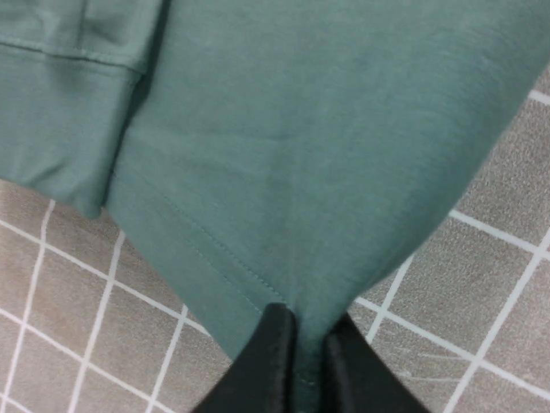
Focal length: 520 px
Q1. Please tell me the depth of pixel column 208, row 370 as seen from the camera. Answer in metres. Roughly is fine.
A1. That's 0.24 m.

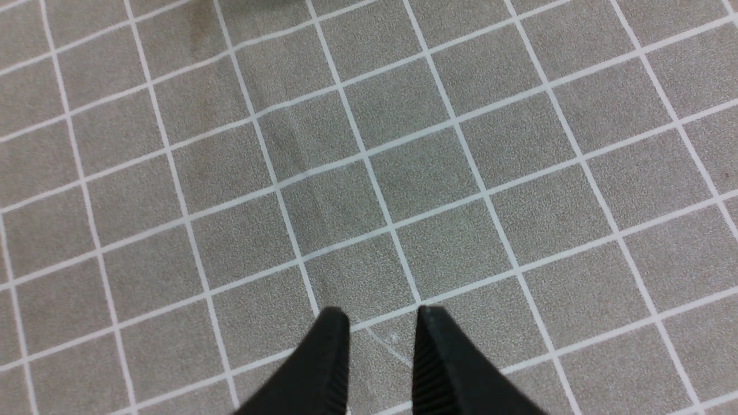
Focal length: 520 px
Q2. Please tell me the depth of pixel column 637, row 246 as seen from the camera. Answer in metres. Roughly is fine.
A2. That's 0.24 m.

